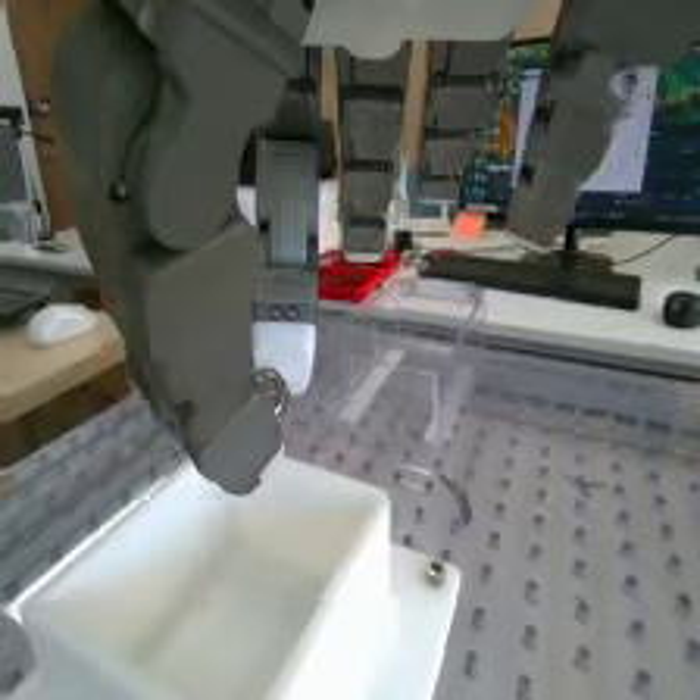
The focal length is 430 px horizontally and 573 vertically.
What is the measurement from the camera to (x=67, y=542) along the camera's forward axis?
27.8 centimetres

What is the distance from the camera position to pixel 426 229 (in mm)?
1451

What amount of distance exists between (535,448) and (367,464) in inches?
5.41

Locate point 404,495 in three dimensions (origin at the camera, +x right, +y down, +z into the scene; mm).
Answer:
(36, 79, 305)

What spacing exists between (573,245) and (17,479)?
1143 mm

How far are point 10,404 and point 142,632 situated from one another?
478 millimetres

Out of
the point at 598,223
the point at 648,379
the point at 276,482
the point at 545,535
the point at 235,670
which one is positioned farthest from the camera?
the point at 598,223

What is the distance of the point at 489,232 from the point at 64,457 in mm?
1268

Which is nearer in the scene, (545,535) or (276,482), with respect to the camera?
(276,482)

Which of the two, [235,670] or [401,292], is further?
[401,292]

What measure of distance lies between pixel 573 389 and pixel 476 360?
3.96 inches

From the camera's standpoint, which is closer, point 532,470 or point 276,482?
point 276,482

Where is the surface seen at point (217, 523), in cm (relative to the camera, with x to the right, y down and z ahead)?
(-7.7, 7.4, 23.9)

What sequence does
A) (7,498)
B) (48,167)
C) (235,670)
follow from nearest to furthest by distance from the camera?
1. (235,670)
2. (7,498)
3. (48,167)

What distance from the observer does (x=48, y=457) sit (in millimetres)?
351

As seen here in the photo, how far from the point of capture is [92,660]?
0.485 ft

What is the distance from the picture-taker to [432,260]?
3.536 feet

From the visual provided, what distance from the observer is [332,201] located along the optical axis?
55.63 inches

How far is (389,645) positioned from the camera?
0.671 feet

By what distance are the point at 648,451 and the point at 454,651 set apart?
0.751 feet

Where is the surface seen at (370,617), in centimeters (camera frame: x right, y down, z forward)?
(0.7, 9.3, 19.5)

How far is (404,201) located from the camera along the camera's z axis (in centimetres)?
135.0

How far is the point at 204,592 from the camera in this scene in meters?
0.226
